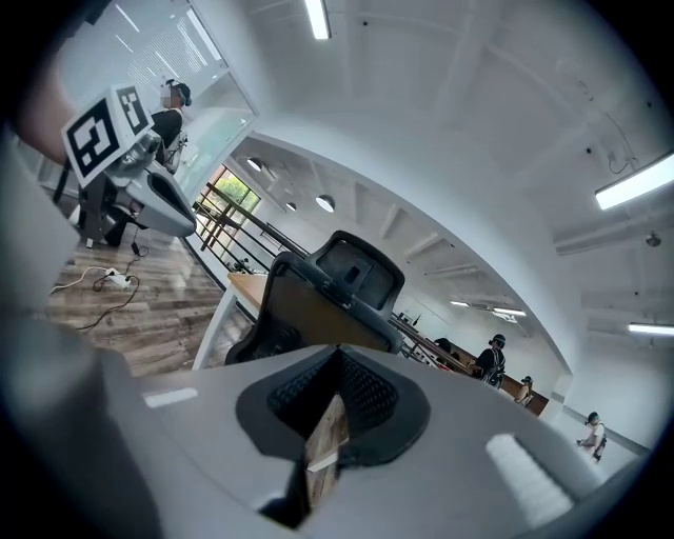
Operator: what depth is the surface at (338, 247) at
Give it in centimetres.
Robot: 51.4
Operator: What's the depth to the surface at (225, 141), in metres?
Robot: 1.809
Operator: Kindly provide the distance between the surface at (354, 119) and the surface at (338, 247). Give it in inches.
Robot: 92.8
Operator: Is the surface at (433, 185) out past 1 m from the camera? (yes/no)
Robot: Yes
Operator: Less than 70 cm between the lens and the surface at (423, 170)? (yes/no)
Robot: No
